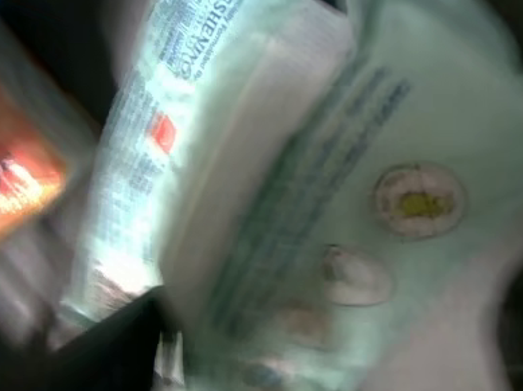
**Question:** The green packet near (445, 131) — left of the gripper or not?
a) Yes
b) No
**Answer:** b

